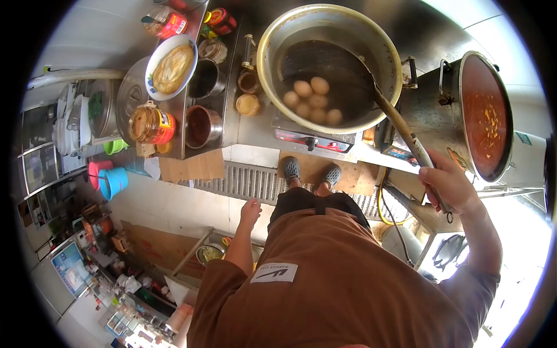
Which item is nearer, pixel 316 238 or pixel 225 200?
pixel 316 238

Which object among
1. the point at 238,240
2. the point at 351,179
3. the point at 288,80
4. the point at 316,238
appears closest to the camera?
the point at 316,238

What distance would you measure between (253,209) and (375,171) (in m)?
1.008

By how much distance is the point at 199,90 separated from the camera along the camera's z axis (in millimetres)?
517

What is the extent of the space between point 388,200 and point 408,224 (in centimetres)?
32.7

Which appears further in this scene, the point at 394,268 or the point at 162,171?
the point at 162,171

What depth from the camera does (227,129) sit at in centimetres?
60.2

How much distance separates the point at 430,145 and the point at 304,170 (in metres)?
0.935

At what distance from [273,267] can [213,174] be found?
4.225 ft

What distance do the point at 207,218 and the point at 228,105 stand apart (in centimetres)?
125.2

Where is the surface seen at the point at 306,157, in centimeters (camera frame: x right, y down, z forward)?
(16.4, -15.7, 130.0)

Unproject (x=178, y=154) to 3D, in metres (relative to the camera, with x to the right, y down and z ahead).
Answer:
(-0.254, -0.058, 0.375)

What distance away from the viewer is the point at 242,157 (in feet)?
4.362

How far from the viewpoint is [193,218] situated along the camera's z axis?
1535 mm

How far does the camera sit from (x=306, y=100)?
451 mm

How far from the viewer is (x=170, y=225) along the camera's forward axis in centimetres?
164.6

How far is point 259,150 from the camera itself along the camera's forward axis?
51.06 inches

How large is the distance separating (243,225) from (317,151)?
1.288 feet

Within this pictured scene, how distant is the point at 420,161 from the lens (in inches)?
9.57

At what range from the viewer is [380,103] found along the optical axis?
0.306m

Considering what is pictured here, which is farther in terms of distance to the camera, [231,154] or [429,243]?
[231,154]

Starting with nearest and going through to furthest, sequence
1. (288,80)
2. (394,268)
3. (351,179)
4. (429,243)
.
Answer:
(394,268)
(288,80)
(429,243)
(351,179)

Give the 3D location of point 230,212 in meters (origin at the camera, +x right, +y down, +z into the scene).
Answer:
(-0.461, 0.286, 1.471)
